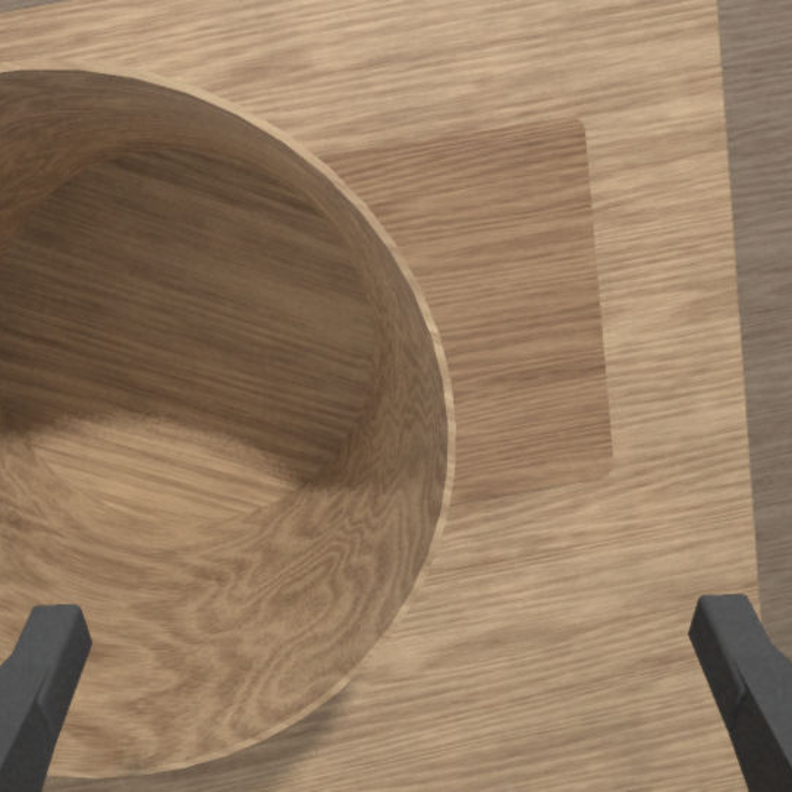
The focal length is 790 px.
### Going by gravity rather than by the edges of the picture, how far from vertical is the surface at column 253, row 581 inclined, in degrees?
3

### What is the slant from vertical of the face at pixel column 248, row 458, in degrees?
90

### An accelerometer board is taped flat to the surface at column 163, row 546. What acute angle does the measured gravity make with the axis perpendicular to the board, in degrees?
86

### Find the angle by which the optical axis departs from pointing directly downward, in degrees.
15

